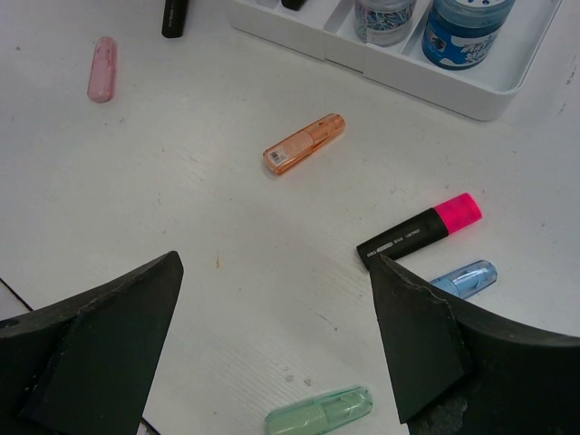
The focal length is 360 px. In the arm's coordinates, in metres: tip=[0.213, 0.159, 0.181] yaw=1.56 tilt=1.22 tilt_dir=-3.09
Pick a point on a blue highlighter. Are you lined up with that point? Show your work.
Blue highlighter: pixel (466, 281)
Going straight down, the gripper lands at: (312, 303)
Error right in the picture ≈ 0.123 m
Error up in the picture ≈ 0.014 m
Picture right, in the arm's axes = (cos(yaw), sin(yaw)) = (cos(1.56), sin(1.56)) = (0.011, 1.000)
Picture up, in the arm's axes = (-sin(yaw), cos(yaw)) = (-1.000, 0.011)
Move = error right × picture right + error up × picture up = 0.123 × (0.011, 1.000) + 0.014 × (-1.000, 0.011) = (-0.013, 0.123) m
New position = tip + move = (0.213, 0.159) + (-0.013, 0.123) = (0.200, 0.282) m
Length of the move = √((-0.013)² + 0.123²) = 0.124 m
Lined up (within 0.02 m)? 0.124 ≥ 0.02, so no
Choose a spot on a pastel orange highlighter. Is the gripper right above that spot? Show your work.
Pastel orange highlighter: pixel (296, 147)
Going straight down, the gripper lands at: (312, 303)
Error right in the picture ≈ -0.012 m
Error up in the picture ≈ 0.142 m
Picture right, in the arm's axes = (cos(yaw), sin(yaw)) = (cos(1.56), sin(1.56)) = (0.011, 1.000)
Picture up, in the arm's axes = (-sin(yaw), cos(yaw)) = (-1.000, 0.011)
Move = error right × picture right + error up × picture up = -0.012 × (0.011, 1.000) + 0.142 × (-1.000, 0.011) = (-0.142, -0.010) m
New position = tip + move = (0.213, 0.159) + (-0.142, -0.010) = (0.071, 0.149) m
Length of the move = √((-0.142)² + (-0.010)²) = 0.142 m
Lined up (within 0.02 m)? 0.142 ≥ 0.02, so no
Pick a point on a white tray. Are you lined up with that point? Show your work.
White tray: pixel (319, 31)
Going straight down, the gripper lands at: (312, 303)
Error right in the picture ≈ 0.014 m
Error up in the picture ≈ 0.247 m
Picture right, in the arm's axes = (cos(yaw), sin(yaw)) = (cos(1.56), sin(1.56)) = (0.011, 1.000)
Picture up, in the arm's axes = (-sin(yaw), cos(yaw)) = (-1.000, 0.011)
Move = error right × picture right + error up × picture up = 0.014 × (0.011, 1.000) + 0.247 × (-1.000, 0.011) = (-0.247, 0.017) m
New position = tip + move = (0.213, 0.159) + (-0.247, 0.017) = (-0.034, 0.176) m
Length of the move = √((-0.247)² + 0.017²) = 0.248 m
Lined up (within 0.02 m)? 0.248 ≥ 0.02, so no
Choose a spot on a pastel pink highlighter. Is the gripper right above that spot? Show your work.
Pastel pink highlighter: pixel (103, 72)
Going straight down, the gripper lands at: (312, 303)
Error right in the picture ≈ -0.231 m
Error up in the picture ≈ 0.255 m
Picture right, in the arm's axes = (cos(yaw), sin(yaw)) = (cos(1.56), sin(1.56)) = (0.011, 1.000)
Picture up, in the arm's axes = (-sin(yaw), cos(yaw)) = (-1.000, 0.011)
Move = error right × picture right + error up × picture up = -0.231 × (0.011, 1.000) + 0.255 × (-1.000, 0.011) = (-0.258, -0.228) m
New position = tip + move = (0.213, 0.159) + (-0.258, -0.228) = (-0.045, -0.069) m
Length of the move = √((-0.258)² + (-0.228)²) = 0.344 m
Lined up (within 0.02 m)? 0.344 ≥ 0.02, so no
